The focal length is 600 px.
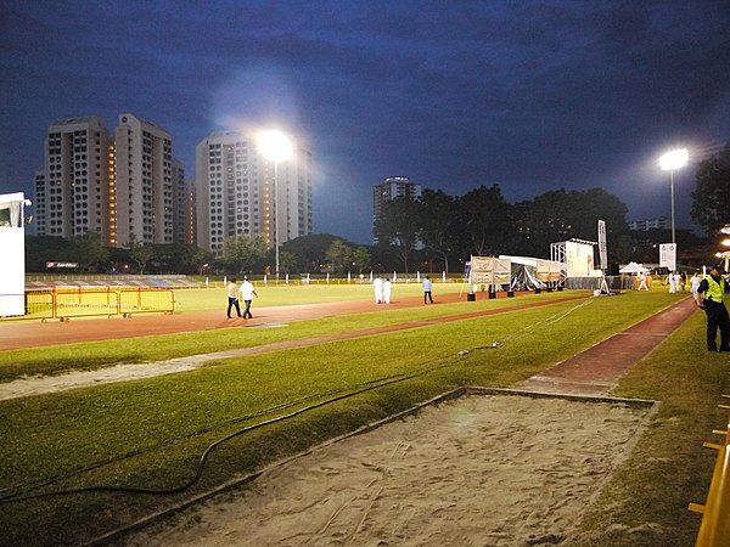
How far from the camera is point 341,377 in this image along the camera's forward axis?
33.0 feet

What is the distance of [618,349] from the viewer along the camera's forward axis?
44.8 feet

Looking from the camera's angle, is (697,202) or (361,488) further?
(697,202)

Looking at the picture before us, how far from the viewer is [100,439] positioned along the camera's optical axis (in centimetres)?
643

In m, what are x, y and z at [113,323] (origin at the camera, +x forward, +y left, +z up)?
(21.83, 9.19, -1.85)

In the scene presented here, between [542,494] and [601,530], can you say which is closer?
[601,530]

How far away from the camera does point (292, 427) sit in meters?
6.93

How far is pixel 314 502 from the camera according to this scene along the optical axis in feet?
16.2

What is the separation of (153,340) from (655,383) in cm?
1194

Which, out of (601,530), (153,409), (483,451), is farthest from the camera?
(153,409)

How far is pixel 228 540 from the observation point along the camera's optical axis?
14.0 feet

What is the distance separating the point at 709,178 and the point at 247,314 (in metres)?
64.9

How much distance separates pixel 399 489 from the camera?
525 centimetres

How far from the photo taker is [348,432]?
23.0 feet

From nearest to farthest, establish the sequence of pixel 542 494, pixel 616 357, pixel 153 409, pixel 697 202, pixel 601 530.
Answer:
pixel 601 530 < pixel 542 494 < pixel 153 409 < pixel 616 357 < pixel 697 202

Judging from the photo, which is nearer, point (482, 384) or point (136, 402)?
point (136, 402)

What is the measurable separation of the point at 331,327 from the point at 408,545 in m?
15.0

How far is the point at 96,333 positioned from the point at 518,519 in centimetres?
1687

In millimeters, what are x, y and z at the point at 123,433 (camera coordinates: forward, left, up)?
(6664, 2696, -1786)

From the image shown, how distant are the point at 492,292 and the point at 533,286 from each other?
1092cm

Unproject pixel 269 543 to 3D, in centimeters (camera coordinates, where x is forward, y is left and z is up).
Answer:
(421, 67, -191)

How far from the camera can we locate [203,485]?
17.1ft

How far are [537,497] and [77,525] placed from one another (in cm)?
359
